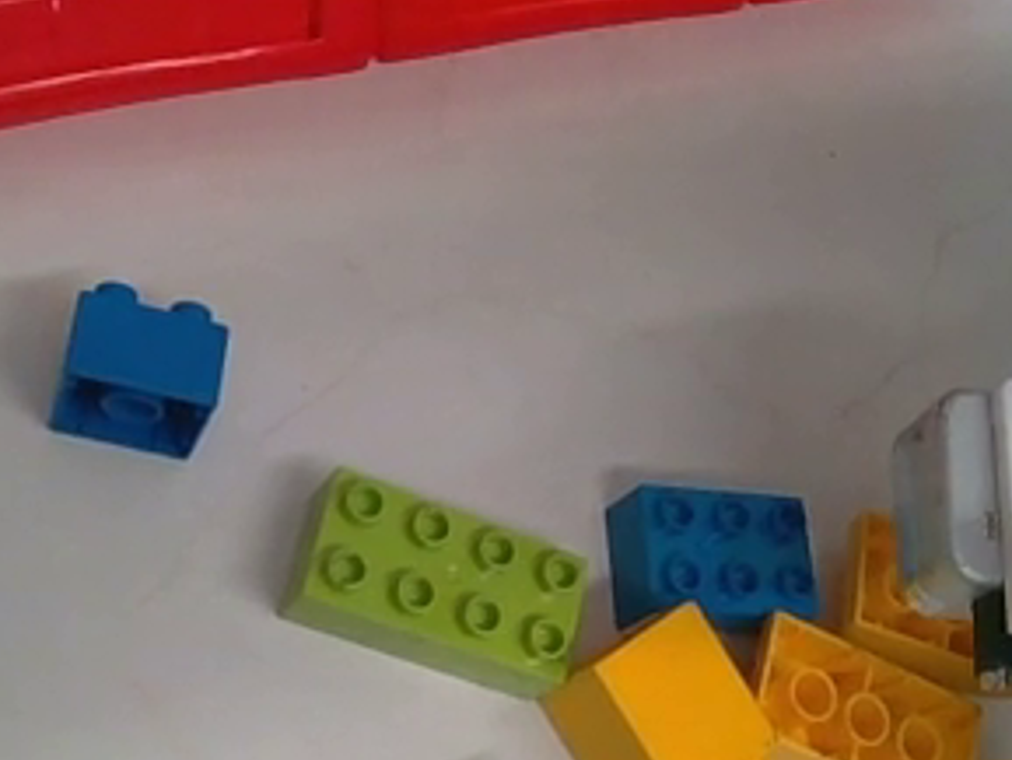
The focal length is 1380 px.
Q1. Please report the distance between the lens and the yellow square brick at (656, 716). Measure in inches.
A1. That's 11.9 in.

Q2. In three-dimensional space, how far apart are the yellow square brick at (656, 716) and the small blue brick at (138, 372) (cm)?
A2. My estimate is 13.2 cm.

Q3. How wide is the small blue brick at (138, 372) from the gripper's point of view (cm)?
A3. I'd put it at 3.1 cm.

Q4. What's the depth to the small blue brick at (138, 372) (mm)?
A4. Looks like 279 mm.

